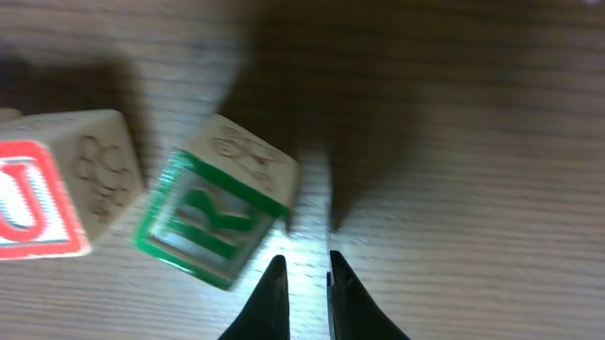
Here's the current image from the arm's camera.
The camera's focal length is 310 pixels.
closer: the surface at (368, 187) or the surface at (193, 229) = the surface at (193, 229)
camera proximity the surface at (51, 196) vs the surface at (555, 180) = the surface at (51, 196)
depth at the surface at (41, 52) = 8.5 centimetres
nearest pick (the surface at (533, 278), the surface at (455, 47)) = the surface at (455, 47)
